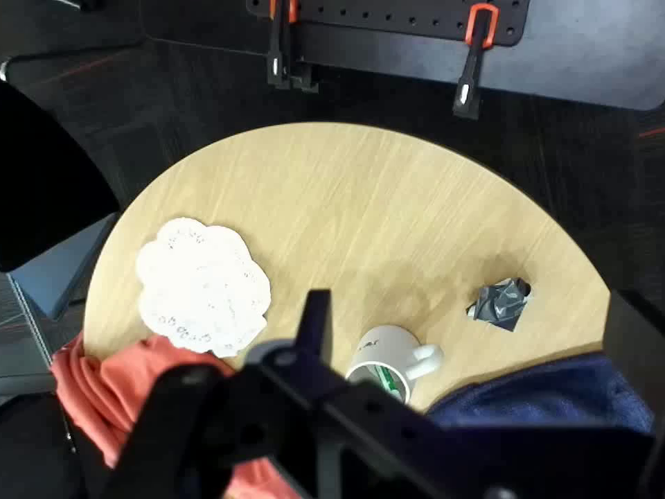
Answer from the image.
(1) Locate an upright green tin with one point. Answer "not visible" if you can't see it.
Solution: not visible
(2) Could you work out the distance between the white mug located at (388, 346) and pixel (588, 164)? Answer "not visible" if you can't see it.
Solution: 96.1 cm
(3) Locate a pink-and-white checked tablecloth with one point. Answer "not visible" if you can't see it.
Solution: not visible
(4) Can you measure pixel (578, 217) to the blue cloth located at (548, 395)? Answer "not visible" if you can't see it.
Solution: 85.3 cm
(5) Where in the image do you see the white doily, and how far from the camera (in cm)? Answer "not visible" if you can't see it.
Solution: (201, 287), 81.2 cm
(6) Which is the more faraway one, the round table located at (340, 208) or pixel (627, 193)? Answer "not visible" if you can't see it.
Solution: pixel (627, 193)
